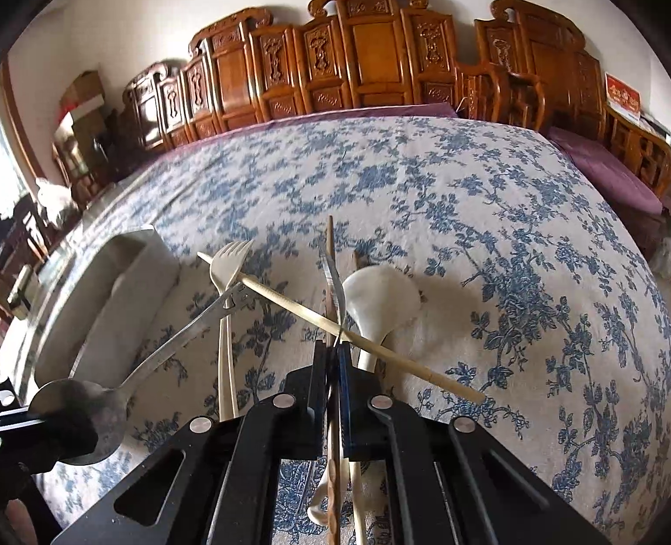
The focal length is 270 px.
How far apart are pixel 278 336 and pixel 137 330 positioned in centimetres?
14.0

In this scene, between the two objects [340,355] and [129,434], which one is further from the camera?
[129,434]

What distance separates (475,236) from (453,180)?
102mm

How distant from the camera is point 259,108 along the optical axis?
1.093 metres

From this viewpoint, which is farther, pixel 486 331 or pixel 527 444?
pixel 486 331

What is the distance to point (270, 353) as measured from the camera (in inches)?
6.75

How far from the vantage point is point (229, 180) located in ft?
1.263

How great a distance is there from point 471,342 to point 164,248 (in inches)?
10.98

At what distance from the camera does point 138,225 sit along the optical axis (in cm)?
37.2

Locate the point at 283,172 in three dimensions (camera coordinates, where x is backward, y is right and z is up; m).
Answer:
(-0.362, -0.074, 0.146)

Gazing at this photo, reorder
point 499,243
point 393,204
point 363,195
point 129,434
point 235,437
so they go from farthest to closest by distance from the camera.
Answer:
point 363,195, point 393,204, point 499,243, point 129,434, point 235,437

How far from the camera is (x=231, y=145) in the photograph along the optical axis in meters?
0.545

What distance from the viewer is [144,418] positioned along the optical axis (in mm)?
143

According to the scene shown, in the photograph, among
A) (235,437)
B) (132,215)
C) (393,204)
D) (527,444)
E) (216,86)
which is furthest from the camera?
(216,86)

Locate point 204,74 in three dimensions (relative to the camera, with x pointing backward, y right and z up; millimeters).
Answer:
(-1012, -701, 1087)

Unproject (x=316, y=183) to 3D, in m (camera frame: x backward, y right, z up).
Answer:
(-0.318, -0.023, 0.111)

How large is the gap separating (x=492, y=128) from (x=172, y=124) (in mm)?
1656

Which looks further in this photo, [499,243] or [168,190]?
[168,190]

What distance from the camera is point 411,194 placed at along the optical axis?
271mm

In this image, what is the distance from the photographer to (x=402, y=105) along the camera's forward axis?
96.0cm

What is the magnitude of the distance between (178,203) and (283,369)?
14.34 inches

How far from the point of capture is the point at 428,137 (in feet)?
1.263

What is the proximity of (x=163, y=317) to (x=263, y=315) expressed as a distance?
0.358 feet
